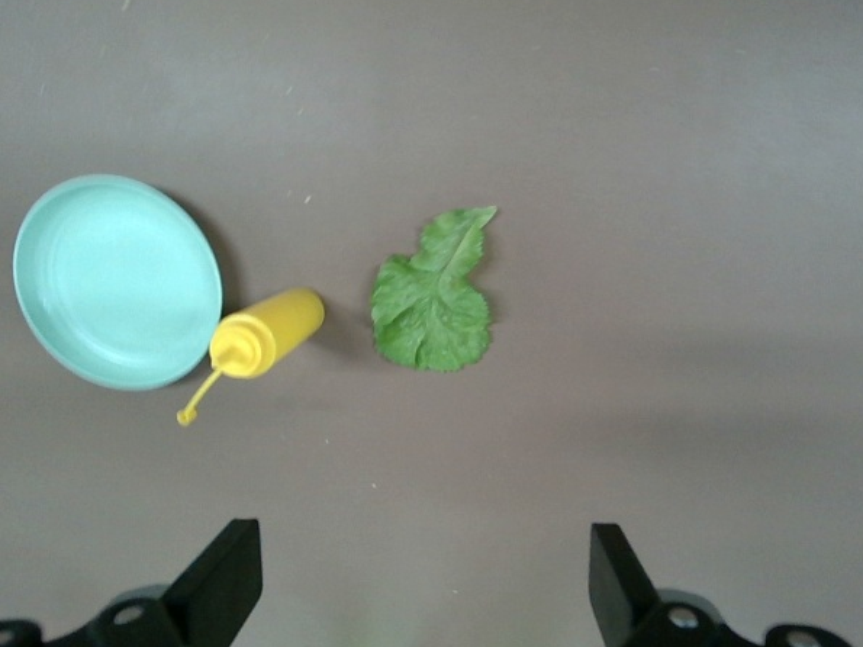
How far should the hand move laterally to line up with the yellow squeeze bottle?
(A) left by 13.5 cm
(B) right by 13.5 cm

(A) left by 13.5 cm

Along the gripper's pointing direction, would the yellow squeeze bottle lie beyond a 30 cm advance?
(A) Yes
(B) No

(B) No

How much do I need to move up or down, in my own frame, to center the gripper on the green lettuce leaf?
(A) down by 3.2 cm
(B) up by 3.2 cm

(B) up by 3.2 cm

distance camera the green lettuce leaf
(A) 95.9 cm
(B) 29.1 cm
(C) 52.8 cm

(C) 52.8 cm

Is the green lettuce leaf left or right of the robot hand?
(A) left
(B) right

(A) left

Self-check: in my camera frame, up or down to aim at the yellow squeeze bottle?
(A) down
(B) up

(B) up

